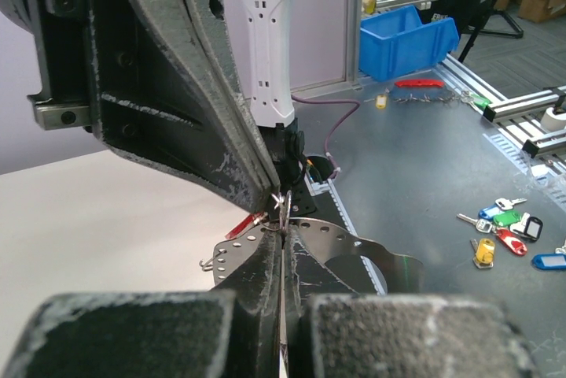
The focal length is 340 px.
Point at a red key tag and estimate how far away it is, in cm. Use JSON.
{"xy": [513, 243], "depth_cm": 51.1}
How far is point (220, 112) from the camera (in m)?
0.119
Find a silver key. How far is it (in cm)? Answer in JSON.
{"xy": [506, 204], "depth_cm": 56.3}
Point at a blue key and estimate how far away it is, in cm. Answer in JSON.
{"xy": [487, 213], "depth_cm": 55.4}
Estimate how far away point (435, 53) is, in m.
0.860
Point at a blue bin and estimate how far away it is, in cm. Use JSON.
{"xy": [404, 46], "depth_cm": 80.7}
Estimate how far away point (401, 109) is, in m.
0.774
